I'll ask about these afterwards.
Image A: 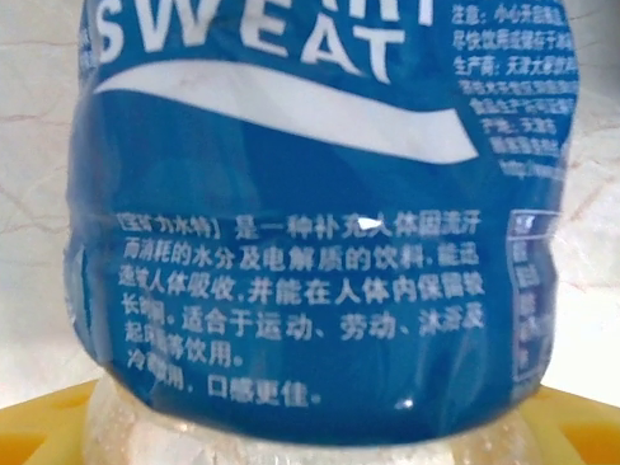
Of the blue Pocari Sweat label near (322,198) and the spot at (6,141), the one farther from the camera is the spot at (6,141).
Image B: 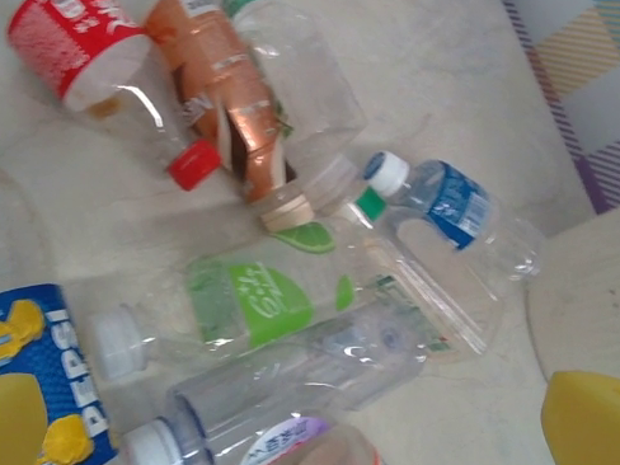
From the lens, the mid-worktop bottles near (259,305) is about 0.252 m away.
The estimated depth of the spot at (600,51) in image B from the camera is 0.649 m.
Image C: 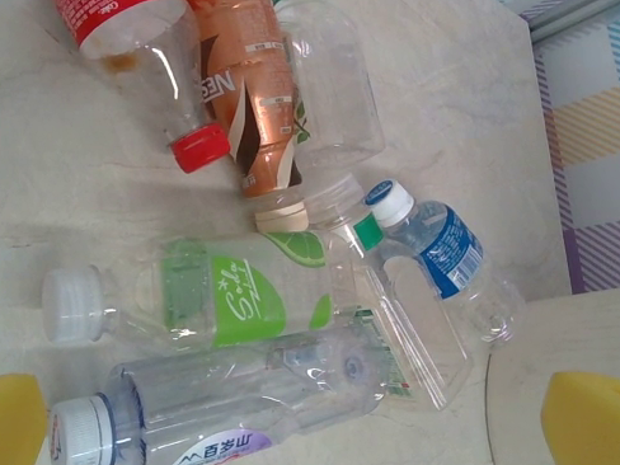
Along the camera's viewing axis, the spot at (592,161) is 0.674 m out.
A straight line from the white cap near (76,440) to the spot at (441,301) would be 0.242 m long.
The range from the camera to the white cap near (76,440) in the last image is 0.196 m.
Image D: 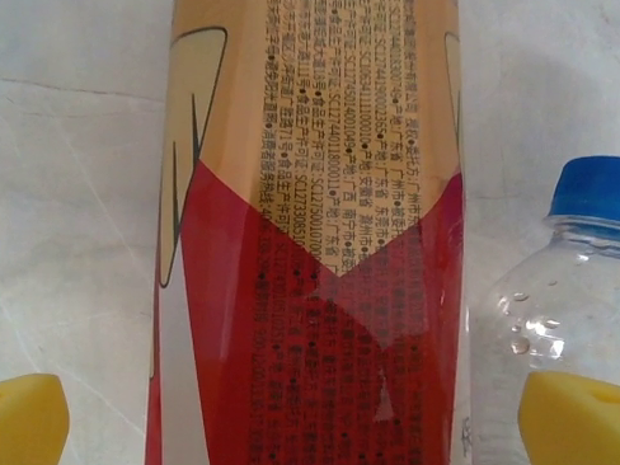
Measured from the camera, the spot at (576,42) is 0.167 m away.
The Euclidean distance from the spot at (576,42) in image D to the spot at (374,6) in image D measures 0.111 m.
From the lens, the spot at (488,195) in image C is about 0.524 m away.
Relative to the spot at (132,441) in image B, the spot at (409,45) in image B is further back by 0.297 m.
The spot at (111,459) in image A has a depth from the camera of 0.064 m.
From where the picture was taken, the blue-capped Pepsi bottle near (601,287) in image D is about 0.121 m away.
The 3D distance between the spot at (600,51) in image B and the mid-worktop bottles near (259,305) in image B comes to 0.628 m.
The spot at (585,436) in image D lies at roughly 0.078 m from the camera.
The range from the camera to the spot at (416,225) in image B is 0.351 m.
